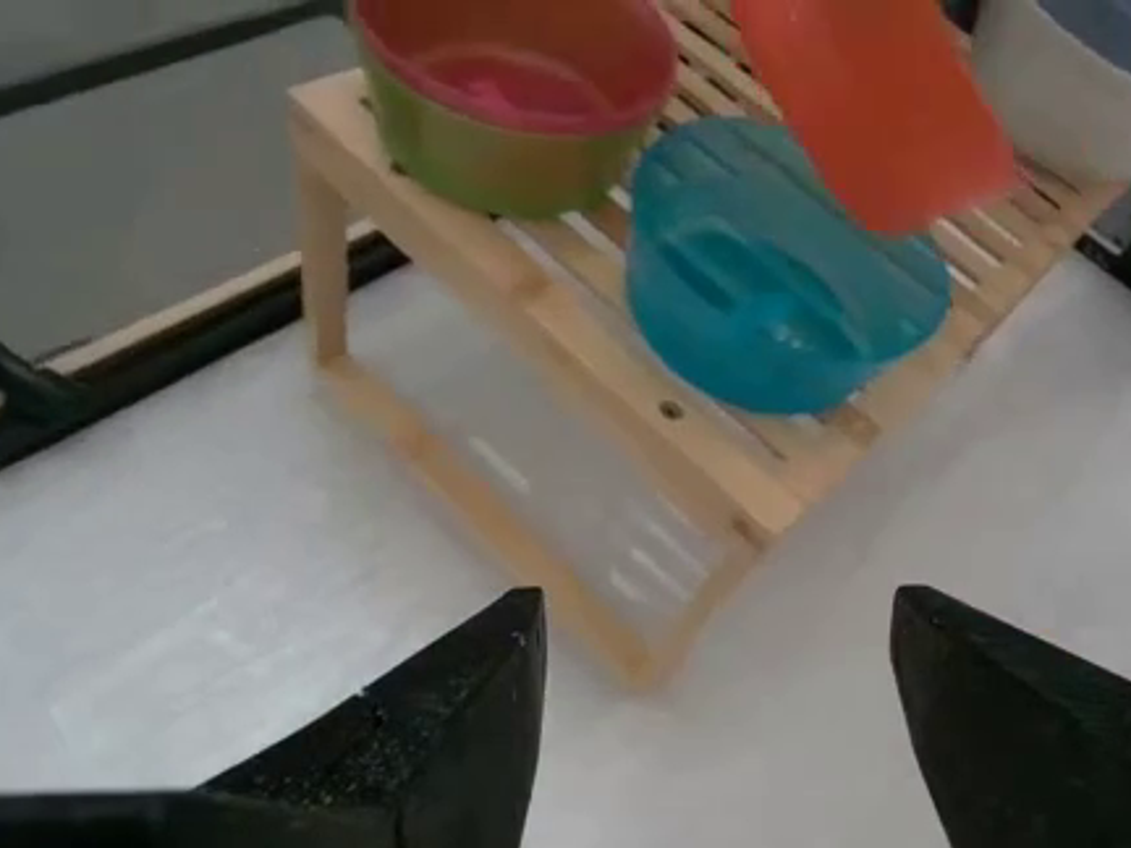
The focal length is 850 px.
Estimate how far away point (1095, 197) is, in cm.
45.8
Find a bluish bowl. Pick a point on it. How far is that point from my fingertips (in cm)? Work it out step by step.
Where the fingertips would meet: at (722, 627), depth ≈ 11.0 cm
Bluish bowl: at (807, 315), depth ≈ 28.5 cm
Ahead = object depth − fingertip depth = 28.5 − 11.0 = 17.5 cm
Right of the fingertips ≈ 4.5 cm
Down from the fingertips ≈ -7.4 cm
Straight-line distance = √(ahead² + right² + down²) = √(17.5² + 4.5² + (-7.4)²) = 19.5 cm
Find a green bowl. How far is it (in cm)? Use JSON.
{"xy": [506, 171], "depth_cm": 29.9}
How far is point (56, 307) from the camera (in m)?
1.469
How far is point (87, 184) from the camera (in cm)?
163.5
